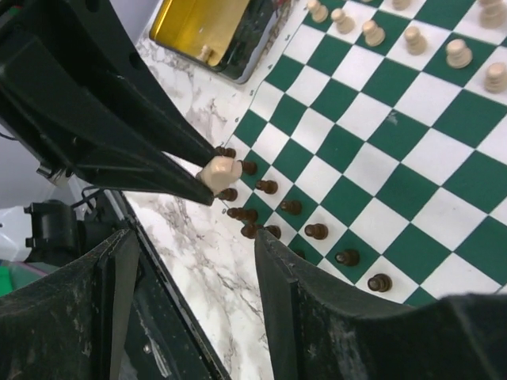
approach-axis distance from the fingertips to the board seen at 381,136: 15.9cm
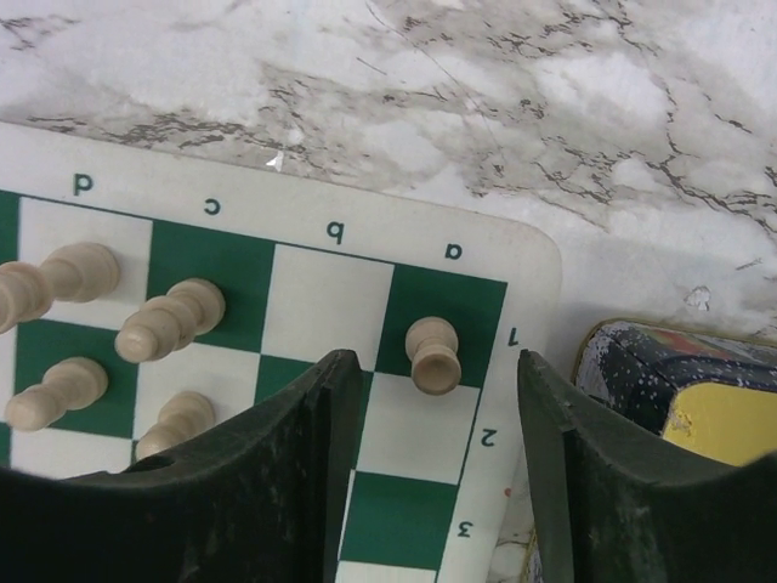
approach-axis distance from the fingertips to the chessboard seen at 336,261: 3.4cm
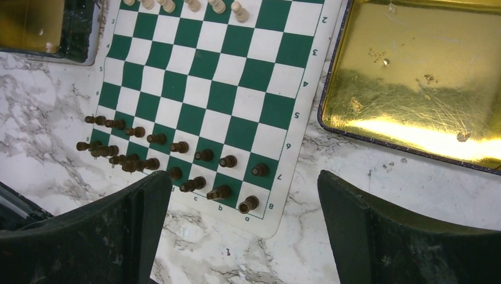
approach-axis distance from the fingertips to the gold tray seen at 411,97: 11.9cm
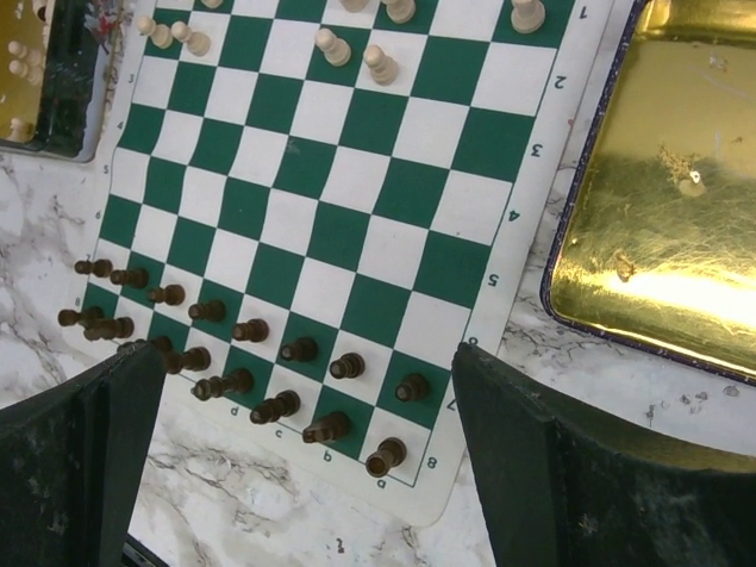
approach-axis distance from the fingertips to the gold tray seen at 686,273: 8.3cm
